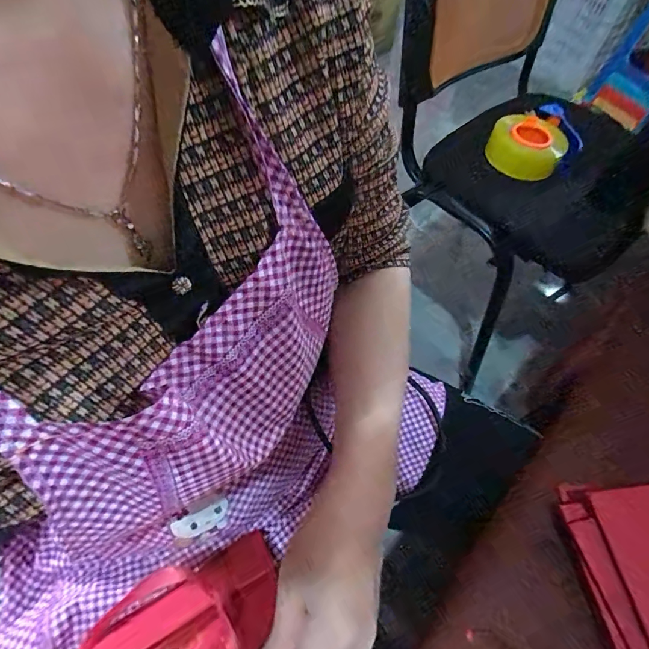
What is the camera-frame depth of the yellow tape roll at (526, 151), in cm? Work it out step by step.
Edge pixels: (484, 147), (568, 147)
True size parallel to the image plane ≈ 15.3 cm
Size in the image = 568 - 484 = 84 px
Focal length ≈ 390 px
Depth = focal length × true size / size in the image = 390 × 15.3 / 84 = 71.0 cm
